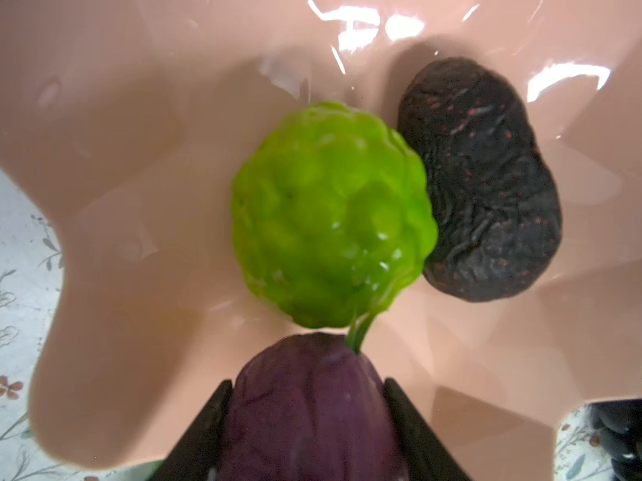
How much distance separates the camera from the spot at 602,71? Use centimetres. around 10.9 centimetres
The spot at 602,71 is how far from the spot at 504,206? Use centimetres. around 6.9 centimetres
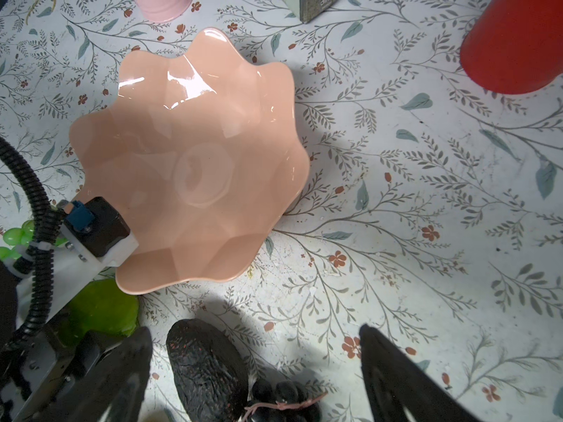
How much distance separates the camera from the spot at 441,326? Use centimetres. around 23.0 centimetres
The spot at 6,307 is how far from the spot at 441,326? Use centimetres. around 30.4 centimetres
